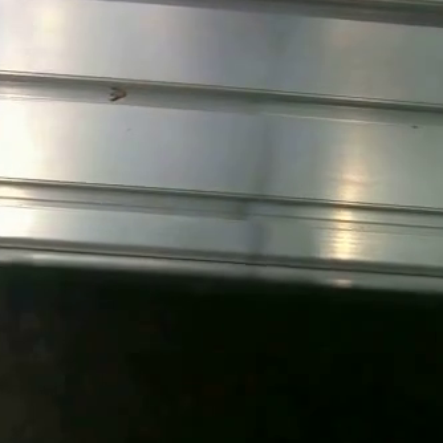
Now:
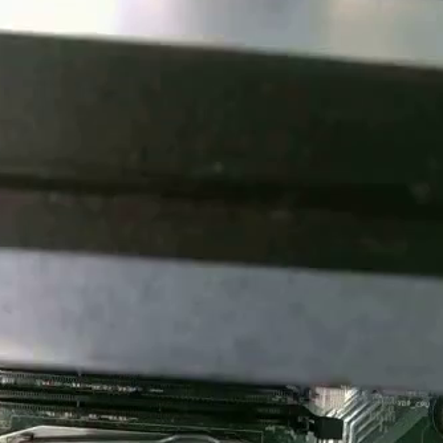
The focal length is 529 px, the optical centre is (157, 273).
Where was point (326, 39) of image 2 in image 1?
[334, 70]
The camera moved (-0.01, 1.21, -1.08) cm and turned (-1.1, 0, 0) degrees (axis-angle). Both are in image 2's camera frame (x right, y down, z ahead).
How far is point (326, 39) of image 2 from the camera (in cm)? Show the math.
Match in image 1: (334, 70)
Lens distortion: small
Corrected for the turn = (334, 70) rotated by (1.1, 0, 0) degrees = (335, 58)
Parallax in y = 58 − 39 = 19 px
Pixels from centre = 58 − 273 = -215 px
Depth = (focal length × move down − pixels from centre × move ahead) / parallax = (529 × 1.21 − (-215) × (-1.08)) / 19 = (640.09 − 232.2) / 19 = 407.89 / 19 = 21.5 cm
